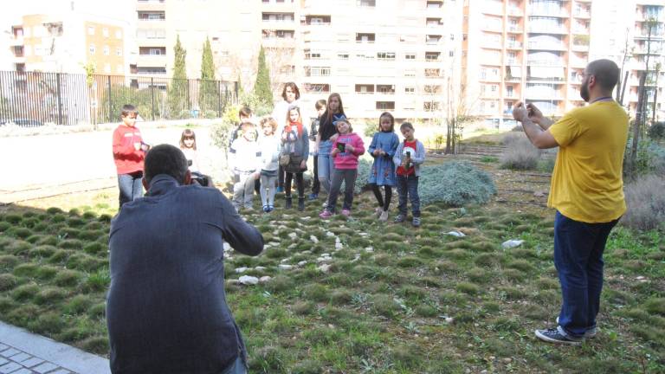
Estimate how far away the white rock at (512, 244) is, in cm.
693.0
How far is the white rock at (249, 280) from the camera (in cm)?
555.9
